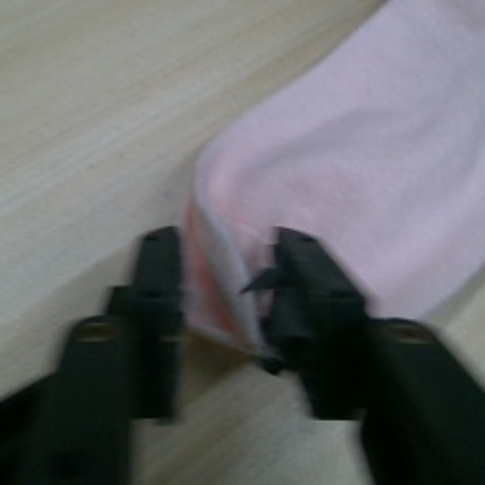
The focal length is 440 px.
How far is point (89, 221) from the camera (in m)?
0.136
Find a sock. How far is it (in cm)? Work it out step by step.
Pixel: (417, 152)
Edges: (314, 67), (473, 271)
Span in pixels = √((473 − 314)² + (271 − 67)²) = 259 px
Physical span ≈ 8.9 cm
Distance = focal length × physical span ÷ span in pixels = 440 × 8.9 ÷ 259 = 15.1 cm
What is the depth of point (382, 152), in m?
0.138
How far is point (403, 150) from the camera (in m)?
0.141
